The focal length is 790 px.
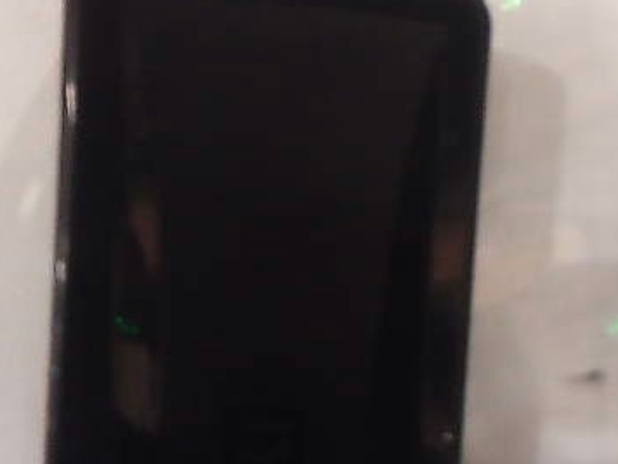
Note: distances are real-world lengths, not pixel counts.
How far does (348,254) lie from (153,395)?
0.029 meters

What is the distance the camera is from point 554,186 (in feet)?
0.375

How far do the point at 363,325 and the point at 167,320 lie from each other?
0.024 m

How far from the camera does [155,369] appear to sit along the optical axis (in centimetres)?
9.6

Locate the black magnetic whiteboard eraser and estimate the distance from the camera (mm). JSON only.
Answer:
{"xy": [276, 263], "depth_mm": 97}

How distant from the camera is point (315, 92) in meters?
0.097

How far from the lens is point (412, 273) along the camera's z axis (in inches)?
3.87

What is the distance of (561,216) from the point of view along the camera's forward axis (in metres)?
0.115

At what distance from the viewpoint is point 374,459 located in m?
0.099

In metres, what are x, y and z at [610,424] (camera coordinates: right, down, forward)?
(0.045, 0.029, 0.117)

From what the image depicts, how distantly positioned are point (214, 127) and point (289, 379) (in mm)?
32

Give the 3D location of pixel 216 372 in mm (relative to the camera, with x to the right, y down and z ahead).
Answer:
(-11, 17, 97)

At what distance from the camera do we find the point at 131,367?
9.5 cm

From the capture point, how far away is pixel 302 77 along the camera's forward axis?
0.317 feet
